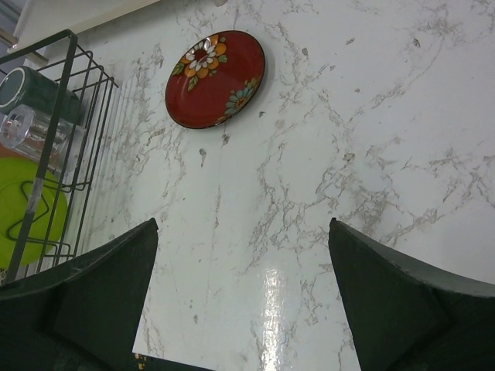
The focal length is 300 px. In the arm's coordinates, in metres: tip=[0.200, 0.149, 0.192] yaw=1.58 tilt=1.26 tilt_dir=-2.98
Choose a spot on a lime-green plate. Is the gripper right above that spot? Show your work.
Lime-green plate: at (18, 171)
Spot straight below the gripper: (321, 264)
Gap right in the picture ~ -0.378 m
Gap up in the picture ~ 0.133 m
Picture right, in the arm's axes = (cos(yaw), sin(yaw)) = (cos(1.58), sin(1.58)) = (-0.009, 1.000)
Picture up, in the arm's axes = (-sin(yaw), cos(yaw)) = (-1.000, -0.009)
Move = gap right * picture right + gap up * picture up = -0.378 * (-0.009, 1.000) + 0.133 * (-1.000, -0.009) = (-0.130, -0.379) m
New position = tip + move = (0.200, 0.149) + (-0.130, -0.379) = (0.070, -0.230) m
Length of the move = sqrt((-0.130)**2 + (-0.379)**2) = 0.401 m
Lined up (within 0.02 m)? 0.401 >= 0.02, so no
